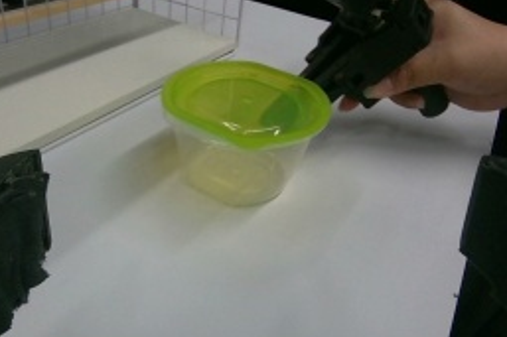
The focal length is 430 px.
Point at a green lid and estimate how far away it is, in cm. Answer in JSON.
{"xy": [245, 101], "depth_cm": 30.5}
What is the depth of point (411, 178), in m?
0.32
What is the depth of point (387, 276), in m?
0.24
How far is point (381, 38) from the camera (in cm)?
27.8
